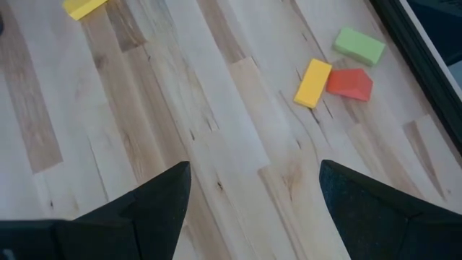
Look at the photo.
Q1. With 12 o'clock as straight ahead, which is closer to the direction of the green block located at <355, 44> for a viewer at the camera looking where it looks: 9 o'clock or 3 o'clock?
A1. 3 o'clock

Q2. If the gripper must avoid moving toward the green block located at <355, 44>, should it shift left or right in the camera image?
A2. Left

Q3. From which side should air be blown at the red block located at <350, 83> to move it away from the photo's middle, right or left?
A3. Left

